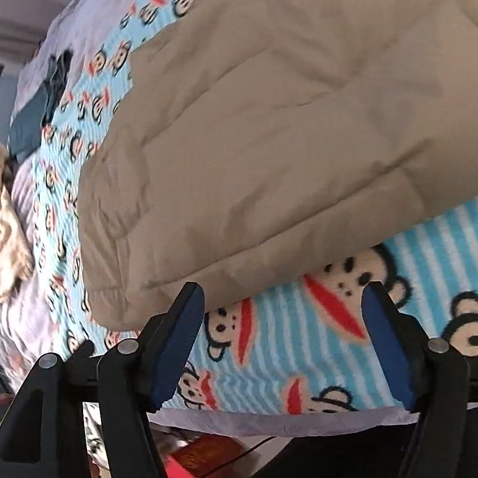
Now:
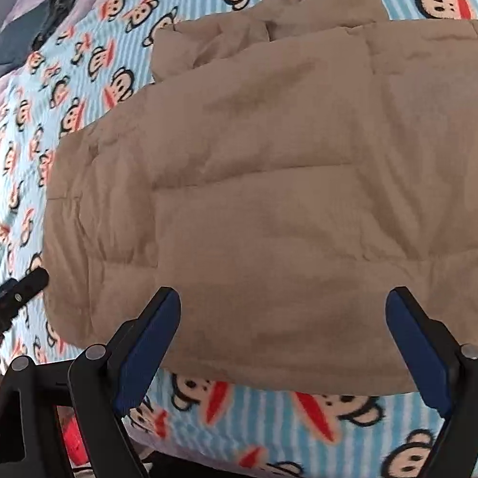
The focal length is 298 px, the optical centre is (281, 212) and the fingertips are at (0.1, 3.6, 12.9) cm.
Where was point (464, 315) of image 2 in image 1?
[406, 99]
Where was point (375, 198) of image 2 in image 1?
[290, 59]
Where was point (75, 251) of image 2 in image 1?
[105, 240]
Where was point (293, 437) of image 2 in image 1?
[324, 347]
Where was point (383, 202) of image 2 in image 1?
[297, 59]
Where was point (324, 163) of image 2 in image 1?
[247, 58]
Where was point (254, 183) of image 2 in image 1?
[205, 99]
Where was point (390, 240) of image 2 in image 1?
[314, 82]
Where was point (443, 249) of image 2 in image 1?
[361, 65]
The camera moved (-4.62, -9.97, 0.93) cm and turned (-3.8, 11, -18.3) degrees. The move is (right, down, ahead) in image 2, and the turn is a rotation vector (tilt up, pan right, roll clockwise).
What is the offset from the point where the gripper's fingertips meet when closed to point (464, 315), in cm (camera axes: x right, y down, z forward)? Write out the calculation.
In image 1: (406, 99)
Lens distortion: too large to triangulate
Depth ≈ 12.7 cm
Right of the camera ≈ 9.6 cm
Down from the camera ≈ 5.3 cm
Offset = (right, down, depth) − fingertips = (9.6, 5.3, 12.7) − (0.1, 3.6, 12.9) = (9.5, 1.7, -0.2) cm
If I closed now, would that point be between the fingertips? no
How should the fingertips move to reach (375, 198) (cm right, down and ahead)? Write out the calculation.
In image 1: (290, 59)
Lens distortion: too large to triangulate
Depth ≈ 15.6 cm
Right of the camera ≈ 5.1 cm
Down from the camera ≈ -0.8 cm
Offset = (right, down, depth) − fingertips = (5.1, -0.8, 15.6) − (0.1, 3.6, 12.9) = (5.0, -4.4, 2.7) cm
If I closed now, would that point be between the fingertips? no
